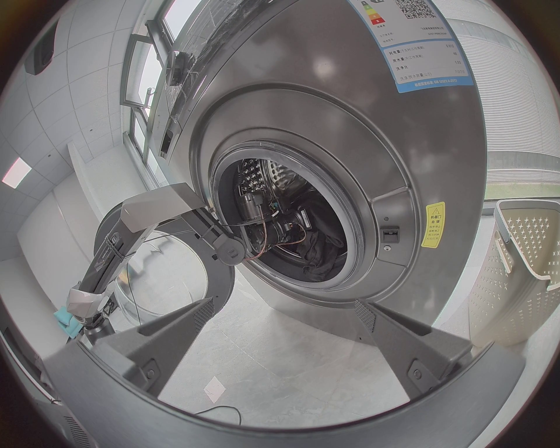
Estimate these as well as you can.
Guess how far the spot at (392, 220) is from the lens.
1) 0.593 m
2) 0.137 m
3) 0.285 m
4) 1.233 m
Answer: 2) 0.137 m
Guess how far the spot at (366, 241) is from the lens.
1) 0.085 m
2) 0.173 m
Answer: 2) 0.173 m
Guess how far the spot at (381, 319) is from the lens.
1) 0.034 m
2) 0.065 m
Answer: 2) 0.065 m
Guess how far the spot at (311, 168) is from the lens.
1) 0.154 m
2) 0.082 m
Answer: 1) 0.154 m
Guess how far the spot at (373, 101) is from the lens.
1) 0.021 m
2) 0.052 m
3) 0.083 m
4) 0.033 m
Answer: 3) 0.083 m
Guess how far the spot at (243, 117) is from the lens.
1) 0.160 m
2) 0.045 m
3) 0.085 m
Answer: 1) 0.160 m
